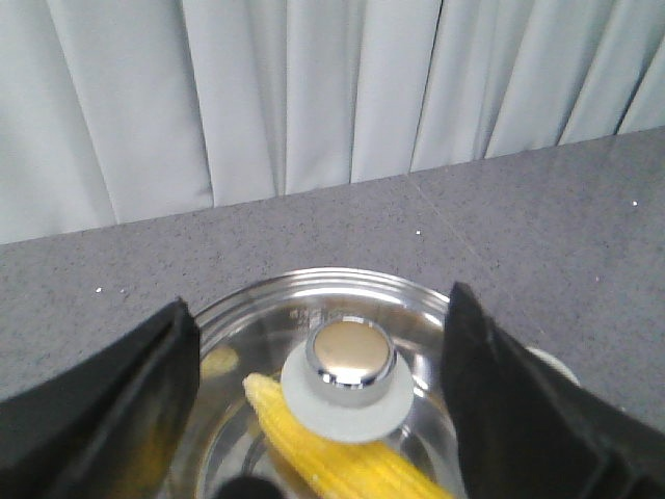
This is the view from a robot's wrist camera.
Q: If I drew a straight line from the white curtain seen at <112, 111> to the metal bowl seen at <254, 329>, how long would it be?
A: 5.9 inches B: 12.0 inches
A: B
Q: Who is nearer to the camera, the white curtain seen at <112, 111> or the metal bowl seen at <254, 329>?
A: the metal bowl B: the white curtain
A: A
